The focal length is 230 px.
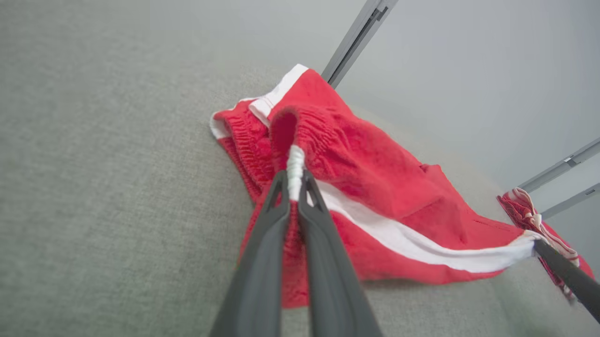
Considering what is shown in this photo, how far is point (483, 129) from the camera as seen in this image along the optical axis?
814mm

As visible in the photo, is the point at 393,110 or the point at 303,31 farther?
the point at 393,110

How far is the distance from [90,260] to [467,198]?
414mm

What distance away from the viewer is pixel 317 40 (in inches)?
23.64

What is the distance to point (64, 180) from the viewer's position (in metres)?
0.114

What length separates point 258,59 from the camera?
0.327 meters

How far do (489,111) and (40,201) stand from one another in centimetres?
103.0

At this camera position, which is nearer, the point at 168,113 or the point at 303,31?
the point at 168,113

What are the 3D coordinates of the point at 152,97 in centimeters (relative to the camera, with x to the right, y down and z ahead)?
(-11.3, -4.9, 17.6)

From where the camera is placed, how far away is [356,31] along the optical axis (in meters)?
0.590

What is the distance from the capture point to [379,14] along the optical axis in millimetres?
568

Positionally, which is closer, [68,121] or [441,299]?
[68,121]

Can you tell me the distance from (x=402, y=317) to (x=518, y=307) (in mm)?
182

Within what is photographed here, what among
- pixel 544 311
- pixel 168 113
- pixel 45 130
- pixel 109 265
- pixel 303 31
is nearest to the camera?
pixel 109 265

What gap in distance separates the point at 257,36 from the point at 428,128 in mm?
638

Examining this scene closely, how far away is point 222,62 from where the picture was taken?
0.267m

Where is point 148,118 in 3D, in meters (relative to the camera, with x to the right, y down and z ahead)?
(-0.107, -0.031, 0.162)

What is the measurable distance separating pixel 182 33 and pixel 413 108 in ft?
2.311

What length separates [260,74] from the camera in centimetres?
29.2

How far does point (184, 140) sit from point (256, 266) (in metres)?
0.132

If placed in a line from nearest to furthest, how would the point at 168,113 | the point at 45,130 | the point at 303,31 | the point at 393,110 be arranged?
the point at 45,130, the point at 168,113, the point at 303,31, the point at 393,110

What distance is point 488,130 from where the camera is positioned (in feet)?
2.681

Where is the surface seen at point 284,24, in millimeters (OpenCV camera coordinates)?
(-35, -342, 571)
